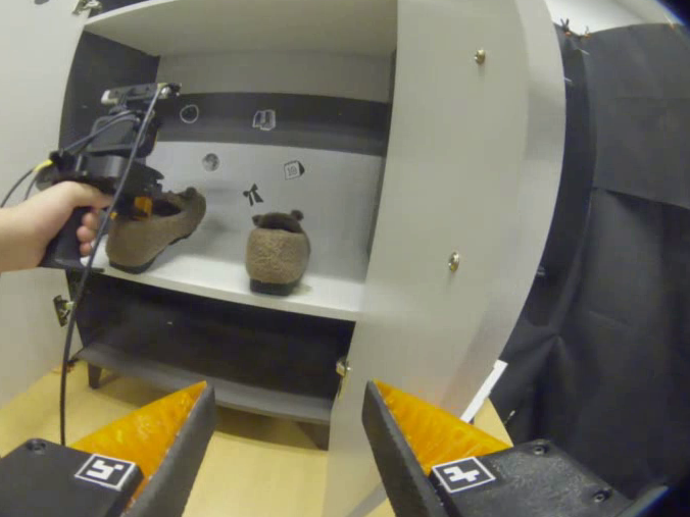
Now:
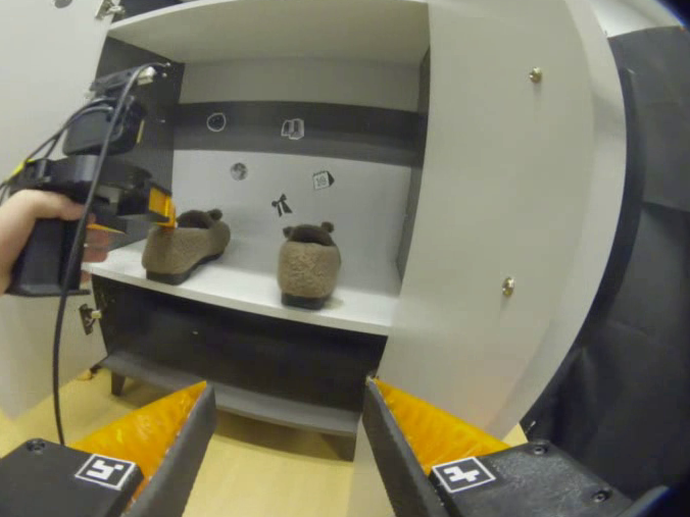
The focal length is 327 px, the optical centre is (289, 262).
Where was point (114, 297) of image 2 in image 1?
[89, 288]
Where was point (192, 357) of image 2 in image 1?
[167, 347]
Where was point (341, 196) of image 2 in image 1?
[311, 185]
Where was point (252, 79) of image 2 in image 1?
[225, 71]
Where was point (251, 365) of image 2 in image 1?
[224, 354]
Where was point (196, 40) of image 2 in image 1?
[171, 34]
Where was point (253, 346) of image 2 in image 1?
[226, 335]
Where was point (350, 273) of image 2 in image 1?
[319, 260]
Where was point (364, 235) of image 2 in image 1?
[333, 222]
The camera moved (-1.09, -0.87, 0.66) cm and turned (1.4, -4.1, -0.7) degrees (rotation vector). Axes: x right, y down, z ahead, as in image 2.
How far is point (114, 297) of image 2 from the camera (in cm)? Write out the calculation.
Same point in image 1: (89, 288)
Lens distortion: too large to triangulate
Estimated depth ≈ 53.8 cm
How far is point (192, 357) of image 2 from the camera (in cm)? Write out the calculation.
Same point in image 1: (167, 347)
Lens distortion: too large to triangulate
Estimated depth ≈ 55.0 cm
